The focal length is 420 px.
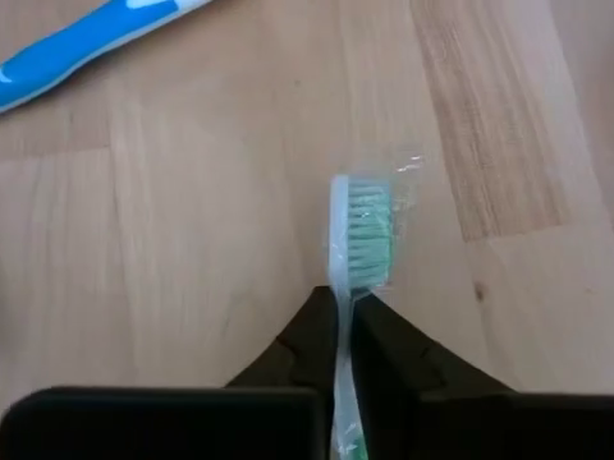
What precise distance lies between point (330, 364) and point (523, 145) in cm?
9.7

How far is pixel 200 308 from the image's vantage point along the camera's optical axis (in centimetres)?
10.8

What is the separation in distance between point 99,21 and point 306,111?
60mm

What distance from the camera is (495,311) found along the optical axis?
116 mm

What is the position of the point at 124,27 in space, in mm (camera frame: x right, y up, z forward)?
(-48, 53, 108)

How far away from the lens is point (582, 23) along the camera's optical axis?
0.13 meters

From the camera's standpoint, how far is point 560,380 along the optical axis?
11.5 cm

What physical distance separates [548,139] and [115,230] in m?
0.13

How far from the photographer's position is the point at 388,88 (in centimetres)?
12.3

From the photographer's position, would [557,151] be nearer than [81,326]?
No

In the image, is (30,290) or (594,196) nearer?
(30,290)

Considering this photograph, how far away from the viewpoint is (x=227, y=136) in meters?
0.12

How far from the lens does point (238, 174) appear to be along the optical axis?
0.12 meters

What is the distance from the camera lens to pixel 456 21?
5.09 inches

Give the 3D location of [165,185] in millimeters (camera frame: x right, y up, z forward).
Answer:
(-39, 12, 112)

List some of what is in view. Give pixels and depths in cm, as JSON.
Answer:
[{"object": "green-white toothbrush", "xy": [365, 237], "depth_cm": 11.1}]

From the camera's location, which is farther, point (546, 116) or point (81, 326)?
point (546, 116)

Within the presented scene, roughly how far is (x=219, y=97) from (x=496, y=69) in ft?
0.28
